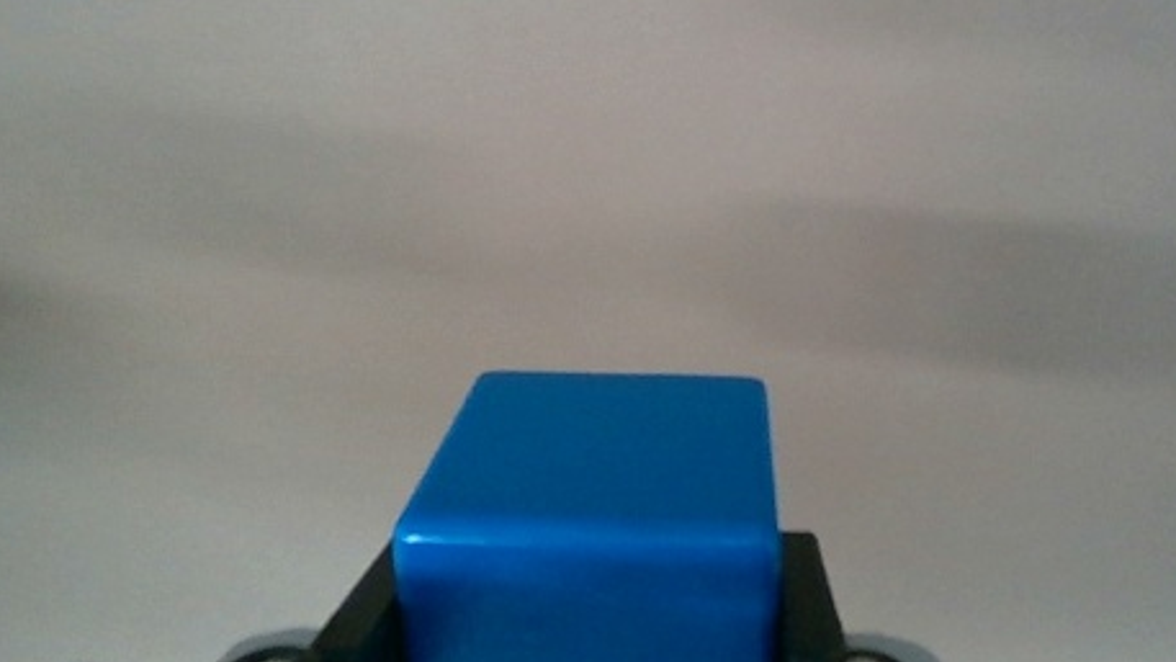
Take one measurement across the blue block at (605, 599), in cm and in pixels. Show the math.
Physical size ≈ 5.1 cm
Edge pixels: (396, 595), (774, 603)
Size in the image = sqrt((774 - 396)^2 + (603 - 595)^2) = 378 px
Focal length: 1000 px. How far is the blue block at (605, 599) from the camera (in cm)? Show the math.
Distance = focal length * physical size / size in the image = 1000 * 5.1 / 378 = 13.5 cm
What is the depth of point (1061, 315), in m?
0.347
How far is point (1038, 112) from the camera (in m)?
0.321
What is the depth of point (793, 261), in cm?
34.8
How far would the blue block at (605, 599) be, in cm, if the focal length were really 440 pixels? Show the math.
Distance = focal length * physical size / size in the image = 440 * 5.1 / 378 = 5.9 cm
